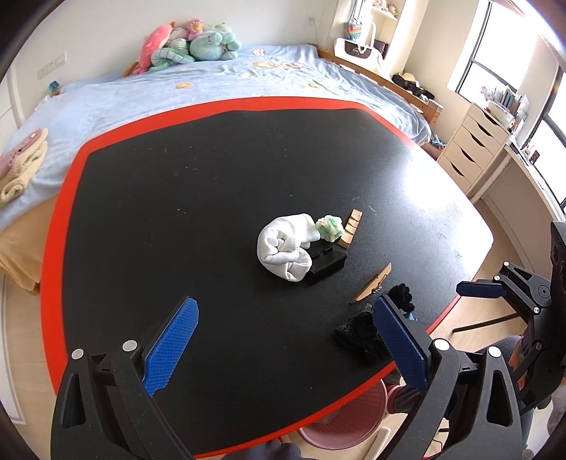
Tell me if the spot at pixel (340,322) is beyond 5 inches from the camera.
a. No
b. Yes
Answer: b. Yes
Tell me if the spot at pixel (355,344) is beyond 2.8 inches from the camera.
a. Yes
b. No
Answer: a. Yes
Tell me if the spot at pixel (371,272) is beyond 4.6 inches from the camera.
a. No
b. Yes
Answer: b. Yes
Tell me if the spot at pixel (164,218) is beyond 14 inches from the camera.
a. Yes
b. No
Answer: b. No
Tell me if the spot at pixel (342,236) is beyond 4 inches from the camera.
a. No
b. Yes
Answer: b. Yes
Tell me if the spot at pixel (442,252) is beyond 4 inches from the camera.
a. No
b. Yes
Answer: b. Yes
